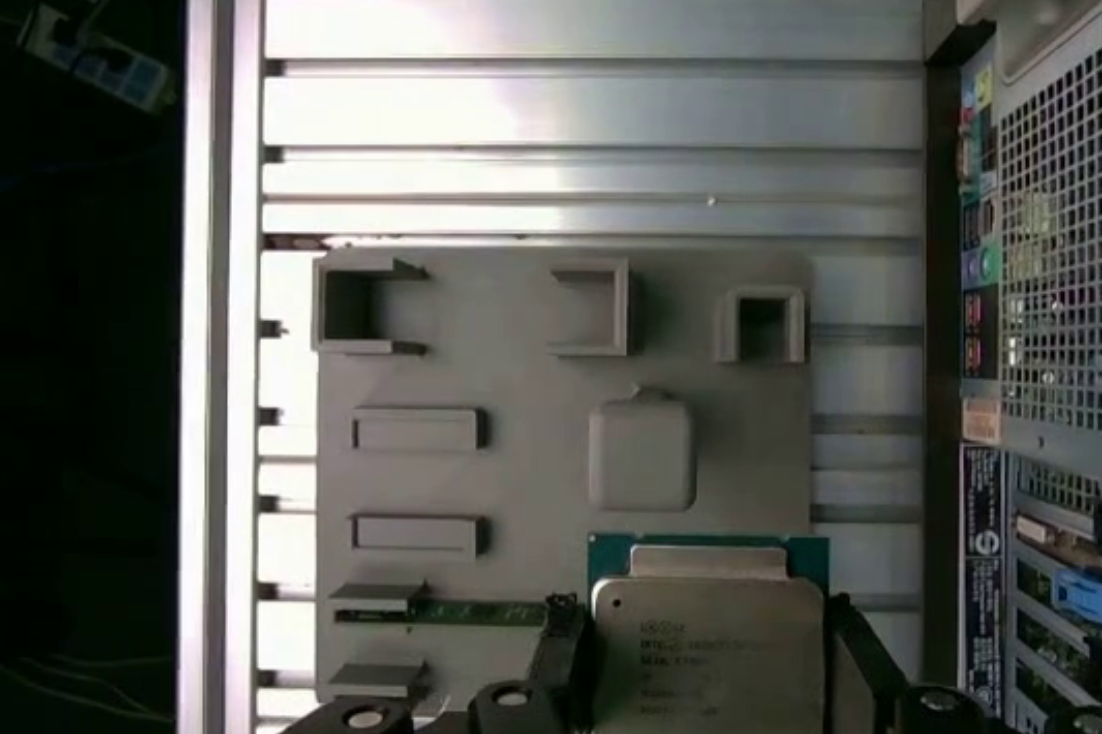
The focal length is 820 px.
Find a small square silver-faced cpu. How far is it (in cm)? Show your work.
Position in the image: (710, 633)
Edges: (600, 679), (823, 679)
Span in pixels = 823 - 600 = 223 px
Actual span ≈ 4.0 cm
Distance from the camera = focal length * actual span / span in pixels = 820 * 4.0 / 223 = 14.7 cm
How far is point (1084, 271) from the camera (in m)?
0.248
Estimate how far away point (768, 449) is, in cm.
35.9
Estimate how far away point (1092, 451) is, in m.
0.237
